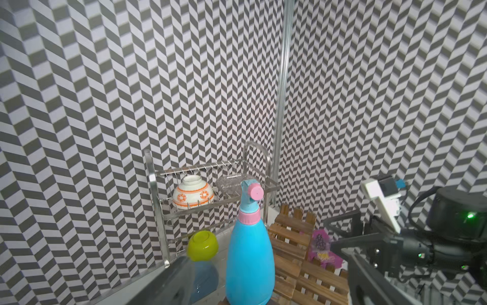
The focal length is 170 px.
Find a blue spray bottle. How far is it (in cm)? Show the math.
Position in the image: (251, 271)
Edges: (230, 242), (270, 242)
Size in the image = 270 − 230 = 40 px
Real size ≈ 5.7 cm
Depth = focal length × real size / size in the image = 170 × 5.7 / 40 = 24.2 cm
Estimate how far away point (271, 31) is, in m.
0.686
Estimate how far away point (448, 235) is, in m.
0.254
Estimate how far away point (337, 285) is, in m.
0.407
